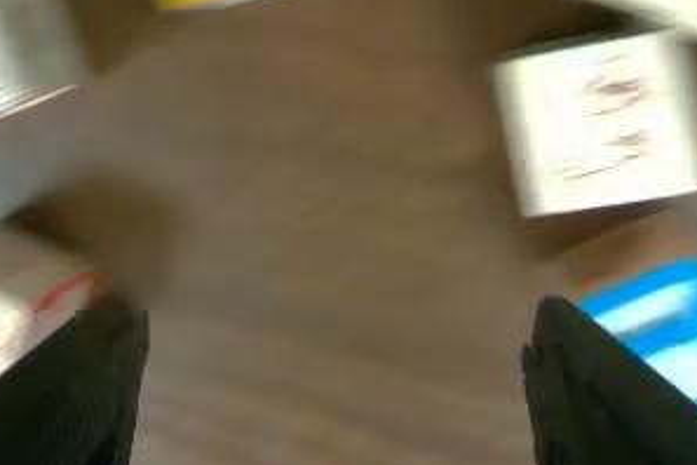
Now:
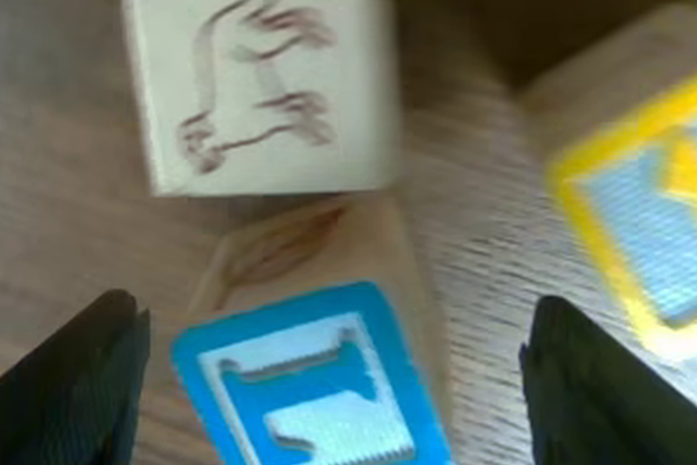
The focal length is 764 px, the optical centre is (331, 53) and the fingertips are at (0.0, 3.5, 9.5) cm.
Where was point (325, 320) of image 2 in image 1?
[672, 286]
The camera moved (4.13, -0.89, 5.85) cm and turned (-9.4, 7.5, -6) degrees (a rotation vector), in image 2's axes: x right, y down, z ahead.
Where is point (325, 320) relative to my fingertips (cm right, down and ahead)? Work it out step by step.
In image 1: (672, 286)
Lens distortion: small
With the camera's turn undone = (672, 286) rotated by (9.4, -7.5, 6) degrees = (531, 173)
Disparity in x = 531 - 325 = 206 px
Pixels from centre = 531 - 331 = 200 px
Depth = (focal length * move right - pixels from centre * move ahead) / disparity = (764 * 4.13 - 200 * 5.85) / 206 = (3155.32 - 1170) / 206 = 1985.32 / 206 = 9.6 cm
Right of the camera = (x - centre x) * depth / focal length = (325 - 331) * 9.6 / 764 = -0.1 cm
Down from the camera = (y - centre y) * depth / focal length = (320 - 53) * 9.6 / 764 = 3.4 cm
Offset = (right, down, depth) - fingertips = (-0.1, 3.4, 9.6) - (0.0, 3.5, 9.5) = (-0.1, -0.1, 0.1) cm
Would closing now pinch that exact spot? yes
